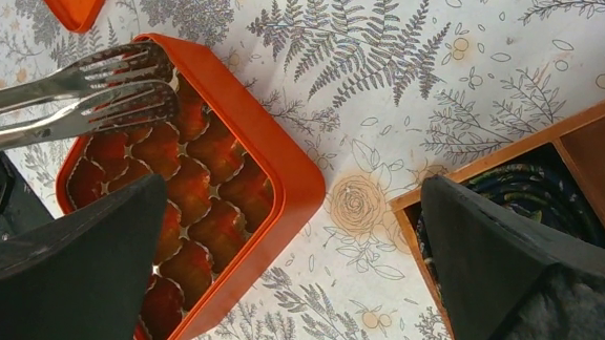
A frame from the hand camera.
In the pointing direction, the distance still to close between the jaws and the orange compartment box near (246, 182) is 9.8 cm.
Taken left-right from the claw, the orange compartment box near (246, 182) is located 3.5 cm left.
